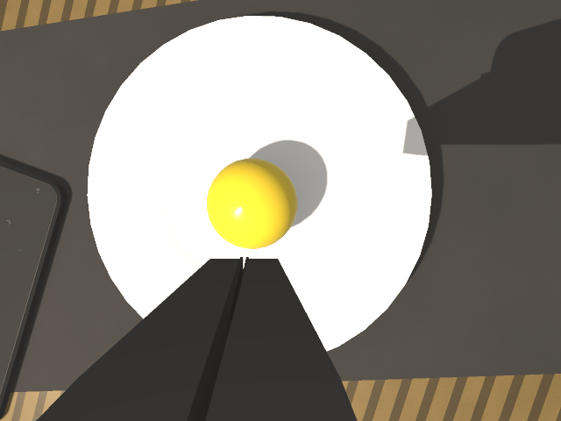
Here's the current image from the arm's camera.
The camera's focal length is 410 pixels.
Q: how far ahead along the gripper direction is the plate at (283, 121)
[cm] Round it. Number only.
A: 13
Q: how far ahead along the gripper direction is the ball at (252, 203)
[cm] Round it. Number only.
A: 8
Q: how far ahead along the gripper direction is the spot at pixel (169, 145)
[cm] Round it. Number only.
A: 13
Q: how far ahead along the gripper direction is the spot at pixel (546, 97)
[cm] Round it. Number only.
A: 12
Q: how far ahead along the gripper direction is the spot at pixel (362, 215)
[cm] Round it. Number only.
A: 11
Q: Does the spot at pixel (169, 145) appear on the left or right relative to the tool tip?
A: left
